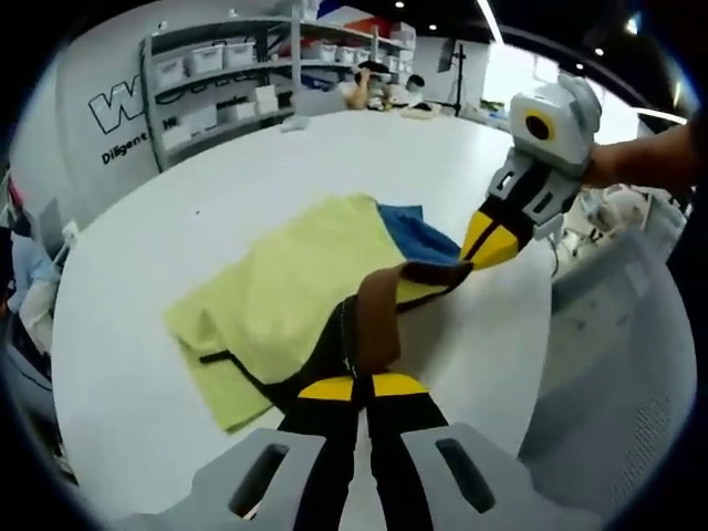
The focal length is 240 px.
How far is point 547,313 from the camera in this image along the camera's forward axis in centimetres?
22.3

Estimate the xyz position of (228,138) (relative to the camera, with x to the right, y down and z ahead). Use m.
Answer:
(-1.433, -1.388, 2.023)

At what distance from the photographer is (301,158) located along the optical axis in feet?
1.841

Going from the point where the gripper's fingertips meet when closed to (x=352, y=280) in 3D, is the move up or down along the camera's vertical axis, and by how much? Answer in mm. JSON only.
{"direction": "up", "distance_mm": 35}

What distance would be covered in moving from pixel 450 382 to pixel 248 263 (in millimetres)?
254

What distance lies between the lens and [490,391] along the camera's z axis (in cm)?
16.6

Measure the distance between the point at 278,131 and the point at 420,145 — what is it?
24.49 inches

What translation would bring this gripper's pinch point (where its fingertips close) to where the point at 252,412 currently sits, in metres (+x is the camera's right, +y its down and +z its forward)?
(-0.084, 0.070, 0.026)

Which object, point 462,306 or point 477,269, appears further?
point 462,306

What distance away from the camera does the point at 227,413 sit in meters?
0.147

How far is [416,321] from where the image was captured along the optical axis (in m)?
0.223

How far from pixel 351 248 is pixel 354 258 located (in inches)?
0.68

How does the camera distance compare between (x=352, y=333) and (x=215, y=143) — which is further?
(x=215, y=143)

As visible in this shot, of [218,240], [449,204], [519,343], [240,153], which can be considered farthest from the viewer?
[240,153]

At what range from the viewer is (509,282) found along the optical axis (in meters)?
0.260

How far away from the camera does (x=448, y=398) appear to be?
0.165 m

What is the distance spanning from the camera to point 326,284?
0.240 meters

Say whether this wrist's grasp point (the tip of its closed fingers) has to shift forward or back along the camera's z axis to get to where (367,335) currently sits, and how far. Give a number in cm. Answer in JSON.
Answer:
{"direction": "back", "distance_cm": 2.1}

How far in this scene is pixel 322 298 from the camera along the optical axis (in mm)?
227

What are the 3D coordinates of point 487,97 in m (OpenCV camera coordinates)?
(2.761, -3.592, 3.528)

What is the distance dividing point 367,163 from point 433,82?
4.959 meters

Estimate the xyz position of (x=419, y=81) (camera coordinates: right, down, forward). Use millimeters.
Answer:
(759, -2286, 2193)

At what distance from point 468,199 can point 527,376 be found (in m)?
0.346

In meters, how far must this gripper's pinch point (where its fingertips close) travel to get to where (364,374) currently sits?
0.027

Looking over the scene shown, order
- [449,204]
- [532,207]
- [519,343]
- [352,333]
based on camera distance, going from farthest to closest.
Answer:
[449,204], [519,343], [532,207], [352,333]

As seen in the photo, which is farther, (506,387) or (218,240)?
(218,240)

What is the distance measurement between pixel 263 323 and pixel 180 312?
120mm
